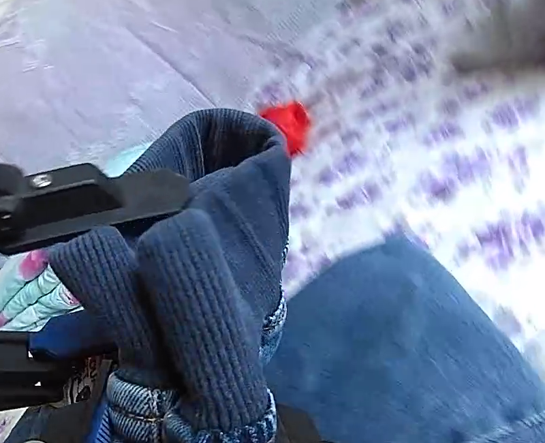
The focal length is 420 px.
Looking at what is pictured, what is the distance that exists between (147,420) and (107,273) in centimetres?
3.2

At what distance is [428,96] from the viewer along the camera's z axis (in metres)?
0.448

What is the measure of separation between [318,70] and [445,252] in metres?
0.563

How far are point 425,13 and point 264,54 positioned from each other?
32.9 centimetres

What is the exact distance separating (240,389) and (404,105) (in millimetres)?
462

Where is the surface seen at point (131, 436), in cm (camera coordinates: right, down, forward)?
(-2.9, 4.6, 7.8)

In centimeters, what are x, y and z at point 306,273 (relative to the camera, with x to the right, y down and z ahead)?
(2.4, 3.5, 28.4)

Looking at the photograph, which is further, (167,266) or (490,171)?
(490,171)

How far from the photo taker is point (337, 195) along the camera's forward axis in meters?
0.365

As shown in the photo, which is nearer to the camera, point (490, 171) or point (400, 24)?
point (490, 171)

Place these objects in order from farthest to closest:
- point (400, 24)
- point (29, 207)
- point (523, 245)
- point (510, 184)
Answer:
point (400, 24)
point (510, 184)
point (523, 245)
point (29, 207)

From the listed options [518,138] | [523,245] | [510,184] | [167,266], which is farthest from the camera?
[518,138]

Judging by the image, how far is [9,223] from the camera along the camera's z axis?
0.319 feet

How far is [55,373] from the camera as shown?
0.131m

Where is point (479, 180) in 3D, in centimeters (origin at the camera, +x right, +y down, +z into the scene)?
(13.5, -2.8, 24.7)

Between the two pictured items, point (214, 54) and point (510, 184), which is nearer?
point (510, 184)

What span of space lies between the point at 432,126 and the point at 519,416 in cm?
30.9

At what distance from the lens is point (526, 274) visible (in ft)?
0.530

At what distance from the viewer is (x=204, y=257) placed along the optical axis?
75 millimetres

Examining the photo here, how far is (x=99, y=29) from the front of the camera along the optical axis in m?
0.790

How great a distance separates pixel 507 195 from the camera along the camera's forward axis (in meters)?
0.216

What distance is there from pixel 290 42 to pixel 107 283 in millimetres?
780

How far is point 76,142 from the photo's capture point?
888 millimetres
